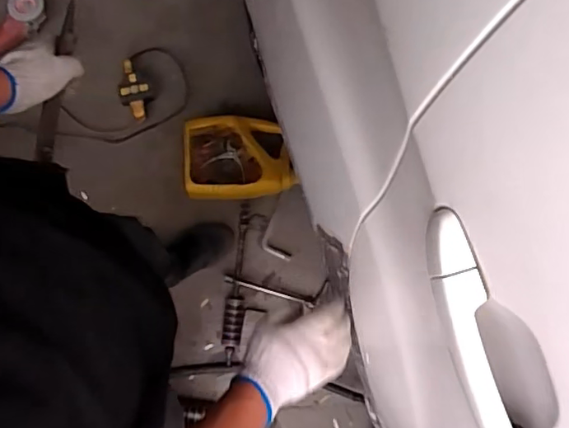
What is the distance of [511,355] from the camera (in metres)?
0.380

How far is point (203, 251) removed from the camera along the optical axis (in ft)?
4.589

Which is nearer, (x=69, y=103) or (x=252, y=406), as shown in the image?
(x=252, y=406)

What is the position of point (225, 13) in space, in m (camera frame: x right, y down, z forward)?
(-0.167, -0.565, 1.503)

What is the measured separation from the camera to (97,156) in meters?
1.456

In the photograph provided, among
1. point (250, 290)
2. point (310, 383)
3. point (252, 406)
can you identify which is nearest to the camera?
point (252, 406)

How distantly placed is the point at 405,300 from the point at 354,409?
0.761 metres

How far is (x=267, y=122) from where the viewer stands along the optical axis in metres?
1.396

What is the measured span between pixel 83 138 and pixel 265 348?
1099 millimetres

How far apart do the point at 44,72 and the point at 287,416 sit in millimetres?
1024

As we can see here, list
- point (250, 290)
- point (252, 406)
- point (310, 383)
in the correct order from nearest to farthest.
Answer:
1. point (252, 406)
2. point (310, 383)
3. point (250, 290)

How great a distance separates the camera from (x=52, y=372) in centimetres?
32.6

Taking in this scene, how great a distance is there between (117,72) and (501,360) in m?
1.373

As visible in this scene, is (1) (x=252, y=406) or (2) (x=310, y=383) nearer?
(1) (x=252, y=406)

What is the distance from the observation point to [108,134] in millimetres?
1491

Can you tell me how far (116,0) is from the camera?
1.557 m

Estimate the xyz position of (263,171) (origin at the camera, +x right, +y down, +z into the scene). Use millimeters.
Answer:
(-55, -111, 1379)

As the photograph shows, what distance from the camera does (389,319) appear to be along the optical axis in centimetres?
66.6

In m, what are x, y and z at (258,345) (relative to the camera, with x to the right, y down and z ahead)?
(-0.028, 0.146, 0.602)

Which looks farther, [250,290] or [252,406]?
[250,290]

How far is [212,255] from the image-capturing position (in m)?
1.397

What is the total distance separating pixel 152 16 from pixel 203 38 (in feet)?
0.527

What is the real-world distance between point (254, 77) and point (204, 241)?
471 millimetres
